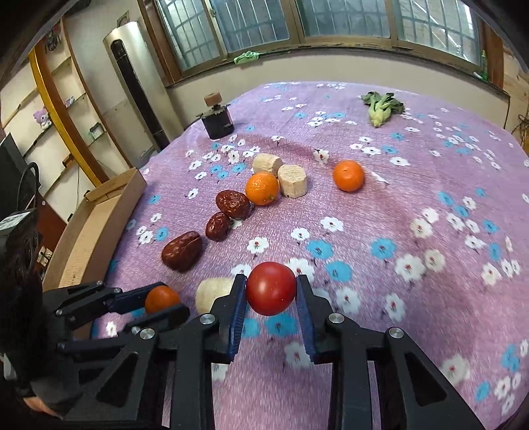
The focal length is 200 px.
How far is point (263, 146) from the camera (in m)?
0.302
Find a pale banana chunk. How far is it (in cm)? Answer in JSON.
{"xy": [293, 176], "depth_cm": 21.0}
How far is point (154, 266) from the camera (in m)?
0.205
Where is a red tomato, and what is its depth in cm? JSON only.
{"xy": [270, 284], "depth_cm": 10.7}
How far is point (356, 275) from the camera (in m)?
0.151
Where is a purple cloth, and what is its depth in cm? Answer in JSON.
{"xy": [417, 251], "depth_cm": 13.7}
